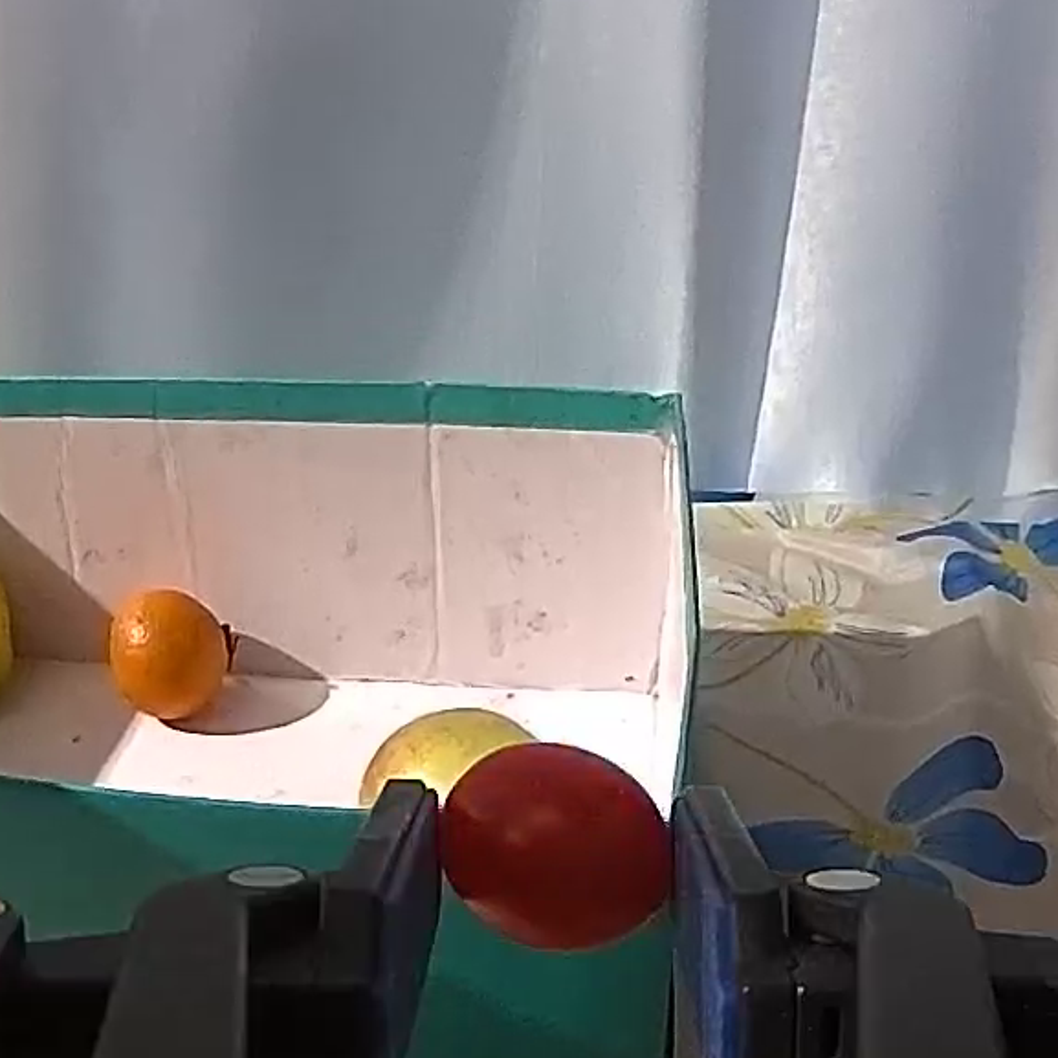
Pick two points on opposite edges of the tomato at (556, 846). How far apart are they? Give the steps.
Actual size: about 2.1 cm
Opposite edges: (556, 743), (556, 950)
Size in pixels = 950 - 743 = 207 px
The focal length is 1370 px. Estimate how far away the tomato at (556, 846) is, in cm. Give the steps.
Distance = focal length * actual size / size in pixels = 1370 * 2.1 / 207 = 13.9 cm
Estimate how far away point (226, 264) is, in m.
0.54
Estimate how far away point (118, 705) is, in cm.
44.9
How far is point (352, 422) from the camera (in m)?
0.43
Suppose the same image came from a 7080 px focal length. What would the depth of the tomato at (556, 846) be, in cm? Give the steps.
Distance = focal length * actual size / size in pixels = 7080 * 2.1 / 207 = 71.8 cm
